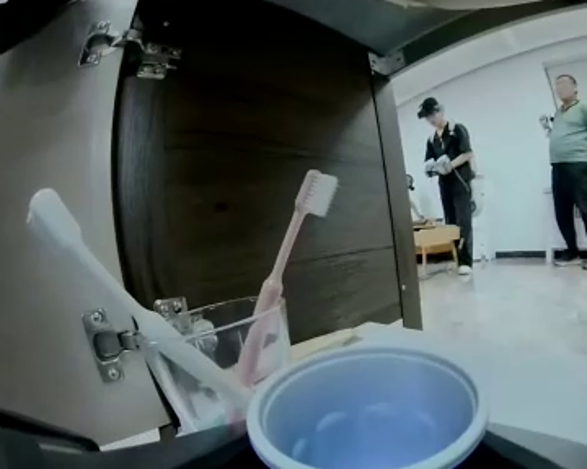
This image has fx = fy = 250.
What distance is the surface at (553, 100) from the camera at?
1961 millimeters

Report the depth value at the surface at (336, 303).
338 millimeters

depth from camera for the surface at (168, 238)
254 millimeters

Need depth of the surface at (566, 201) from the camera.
1462 millimeters

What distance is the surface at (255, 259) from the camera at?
294 millimeters

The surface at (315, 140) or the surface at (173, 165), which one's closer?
the surface at (173, 165)

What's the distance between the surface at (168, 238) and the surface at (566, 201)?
2876 millimeters

